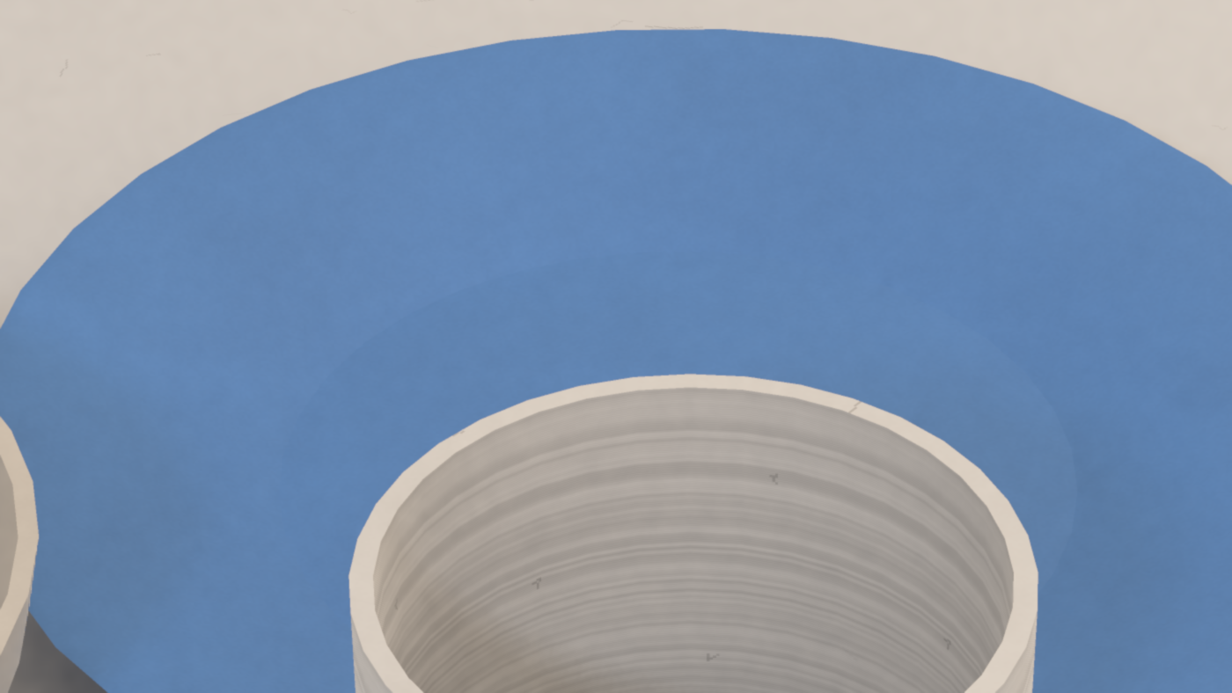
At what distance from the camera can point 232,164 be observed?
0.755m

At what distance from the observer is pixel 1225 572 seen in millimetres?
661

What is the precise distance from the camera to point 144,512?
0.681 m

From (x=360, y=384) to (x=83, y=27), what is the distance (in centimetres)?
14.7

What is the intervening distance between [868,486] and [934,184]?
9.00 inches

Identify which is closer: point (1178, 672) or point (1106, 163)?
point (1178, 672)

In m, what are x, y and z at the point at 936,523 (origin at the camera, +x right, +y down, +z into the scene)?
(0.042, 0.023, 0.532)

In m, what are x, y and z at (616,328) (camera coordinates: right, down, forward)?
(0.000, -0.003, 0.738)

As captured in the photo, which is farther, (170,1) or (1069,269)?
(170,1)

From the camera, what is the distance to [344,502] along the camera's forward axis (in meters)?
0.696

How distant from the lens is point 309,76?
2.686 feet

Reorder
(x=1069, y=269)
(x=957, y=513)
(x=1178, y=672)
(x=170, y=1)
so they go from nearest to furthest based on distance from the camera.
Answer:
1. (x=957, y=513)
2. (x=1178, y=672)
3. (x=1069, y=269)
4. (x=170, y=1)

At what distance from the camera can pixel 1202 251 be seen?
73.2 cm

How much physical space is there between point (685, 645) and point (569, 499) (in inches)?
1.28

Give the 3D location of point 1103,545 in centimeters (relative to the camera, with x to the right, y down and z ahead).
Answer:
(8.1, 3.3, 68.1)

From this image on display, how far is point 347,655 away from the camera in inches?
25.96

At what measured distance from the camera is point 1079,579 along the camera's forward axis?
0.674 metres

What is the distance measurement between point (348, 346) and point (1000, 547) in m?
0.240

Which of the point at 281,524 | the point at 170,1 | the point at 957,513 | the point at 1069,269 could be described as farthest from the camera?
the point at 170,1

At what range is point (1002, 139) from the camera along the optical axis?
30.07 inches

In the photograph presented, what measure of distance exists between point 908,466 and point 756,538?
0.099 ft

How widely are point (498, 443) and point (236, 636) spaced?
0.135m
